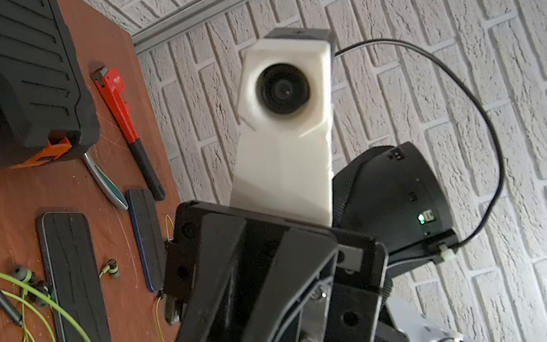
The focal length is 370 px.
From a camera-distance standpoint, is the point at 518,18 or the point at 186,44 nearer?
the point at 518,18

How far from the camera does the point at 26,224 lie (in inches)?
12.23

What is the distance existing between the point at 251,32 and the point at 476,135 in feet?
1.48

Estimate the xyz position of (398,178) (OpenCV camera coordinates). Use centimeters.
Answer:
(7.7, 0.5, 25.6)

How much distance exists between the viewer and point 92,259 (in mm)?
377

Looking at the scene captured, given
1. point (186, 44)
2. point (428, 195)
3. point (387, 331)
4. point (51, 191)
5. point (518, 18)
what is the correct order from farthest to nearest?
point (186, 44), point (518, 18), point (51, 191), point (387, 331), point (428, 195)

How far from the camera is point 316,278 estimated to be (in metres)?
0.13

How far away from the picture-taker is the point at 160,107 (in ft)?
2.60

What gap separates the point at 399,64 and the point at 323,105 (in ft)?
2.10

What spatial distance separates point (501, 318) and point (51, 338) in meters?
0.73

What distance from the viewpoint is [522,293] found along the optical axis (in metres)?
0.72

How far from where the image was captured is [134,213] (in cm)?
50.5

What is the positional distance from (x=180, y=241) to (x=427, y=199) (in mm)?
167

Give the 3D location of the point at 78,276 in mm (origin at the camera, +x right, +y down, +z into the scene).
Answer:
(-205, 104, 350)

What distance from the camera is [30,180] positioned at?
33.2 centimetres

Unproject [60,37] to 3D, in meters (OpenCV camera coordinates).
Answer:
(-0.209, -0.123, 0.329)

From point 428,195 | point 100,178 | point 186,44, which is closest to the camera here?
point 428,195

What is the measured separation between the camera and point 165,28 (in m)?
0.77

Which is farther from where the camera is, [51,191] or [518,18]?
[518,18]

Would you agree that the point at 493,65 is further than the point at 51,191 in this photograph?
Yes

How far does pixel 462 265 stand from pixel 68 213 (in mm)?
672

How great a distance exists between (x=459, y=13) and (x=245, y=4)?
38.3 cm

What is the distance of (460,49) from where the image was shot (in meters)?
0.72
